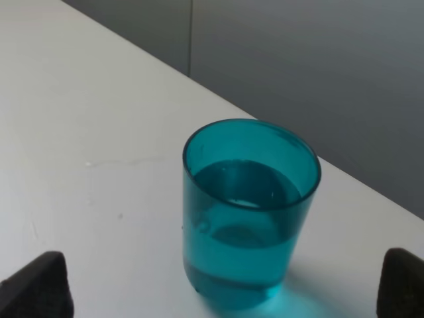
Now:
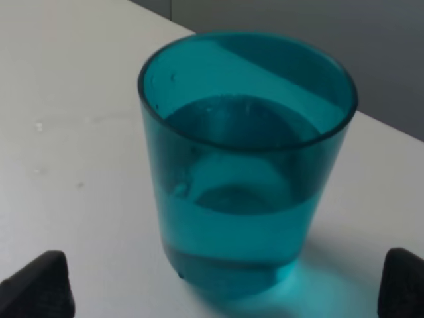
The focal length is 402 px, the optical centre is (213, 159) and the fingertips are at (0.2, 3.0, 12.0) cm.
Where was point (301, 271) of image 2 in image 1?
[284, 293]
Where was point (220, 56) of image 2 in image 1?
[236, 134]
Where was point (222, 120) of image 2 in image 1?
[233, 177]
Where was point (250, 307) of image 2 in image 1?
[245, 317]
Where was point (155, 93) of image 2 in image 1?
[190, 160]
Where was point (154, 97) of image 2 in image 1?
[190, 163]
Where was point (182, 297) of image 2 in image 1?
[196, 306]
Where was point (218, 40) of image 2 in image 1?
[235, 124]
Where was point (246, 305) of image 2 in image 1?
[242, 315]
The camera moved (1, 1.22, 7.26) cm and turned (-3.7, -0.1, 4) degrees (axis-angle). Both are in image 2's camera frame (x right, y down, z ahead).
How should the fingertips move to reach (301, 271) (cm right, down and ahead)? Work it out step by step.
Match in image 1: (284, 293)
Lens distortion: small, but the parallax is too slight for a reliable depth
Depth ≈ 20.2 cm
Right of the camera = (x − centre x) × depth / focal length = (301 − 213) × 20.2 / 402 = 4.4 cm
Down from the camera = (y − centre y) × depth / focal length = (271 − 159) × 20.2 / 402 = 5.6 cm
From the fingertips = (right, down, depth) − fingertips = (4.4, 5.6, 20.2) − (0.2, 3.0, 12.0) = (4.2, 2.6, 8.2) cm
Is that point where the fingertips would close? no
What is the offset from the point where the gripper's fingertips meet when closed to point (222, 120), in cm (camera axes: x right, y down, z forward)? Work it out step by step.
Match in image 1: (233, 177)
Lens distortion: small
Corrected for the turn = (233, 177) rotated by (3.7, 0.1, -4) degrees = (234, 150)
Disparity in y = 150 − 120 = 30 px
Pixels from centre = 150 − 159 = -9 px
Depth = (focal length × move down − pixels from centre × move ahead) / disparity = (402 × 1.22 − (-9) × 7.26) / 30 = (490.44 − (-65.34)) / 30 = 555.78 / 30 = 18.5 cm
Right of the camera = (x − centre x) × depth / focal length = (222 − 213) × 18.5 / 402 = 0.4 cm
Down from the camera = (y − centre y) × depth / focal length = (120 − 159) × 18.5 / 402 = -1.8 cm
From the fingertips = (right, down, depth) − fingertips = (0.4, -1.8, 18.5) − (0.2, 3.0, 12.0) = (0.2, -4.8, 6.5) cm
Is that point where the fingertips would close? no
